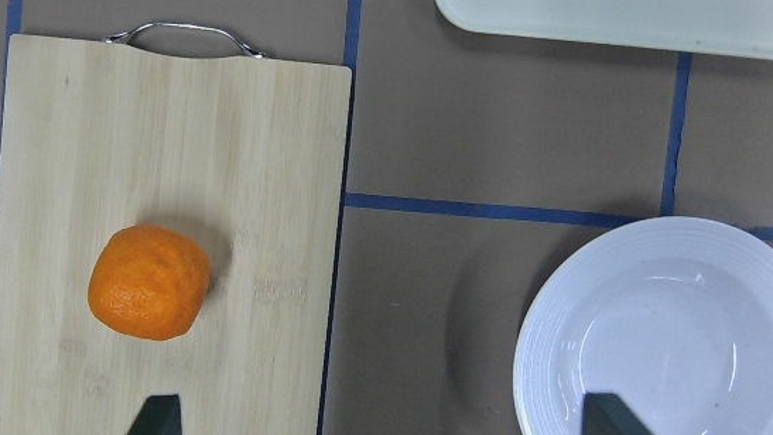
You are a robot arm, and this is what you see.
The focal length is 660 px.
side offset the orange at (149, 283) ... left by 12 centimetres
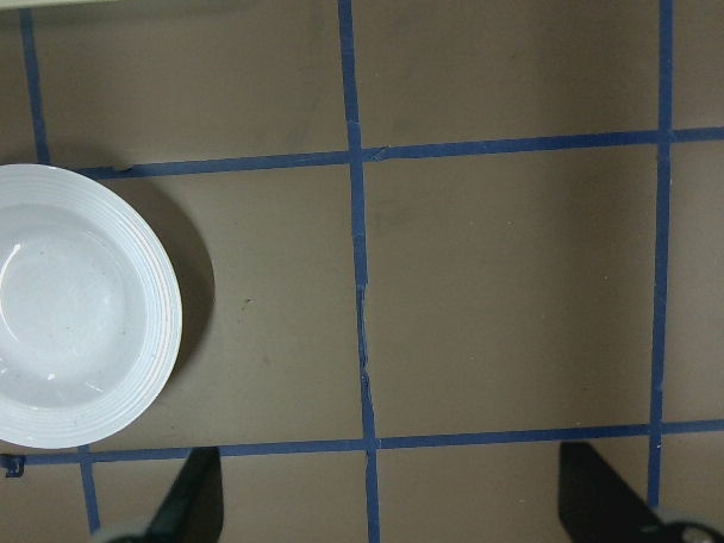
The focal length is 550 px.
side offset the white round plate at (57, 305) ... left by 25 centimetres
